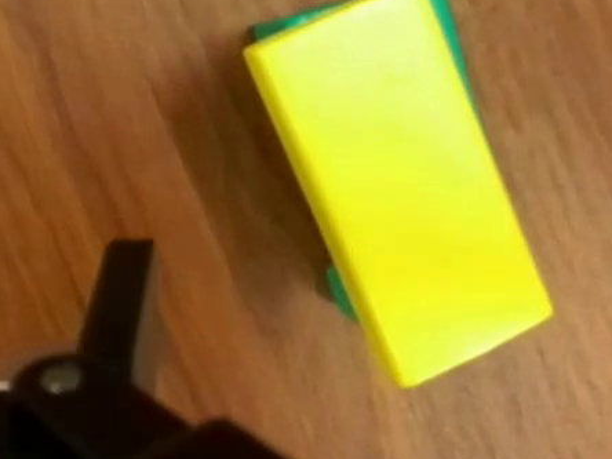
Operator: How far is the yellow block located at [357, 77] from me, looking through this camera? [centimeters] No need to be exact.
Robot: The depth is 15 centimeters.
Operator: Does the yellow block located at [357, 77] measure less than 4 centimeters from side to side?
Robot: yes
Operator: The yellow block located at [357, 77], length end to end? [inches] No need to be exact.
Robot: Probably 2 inches.
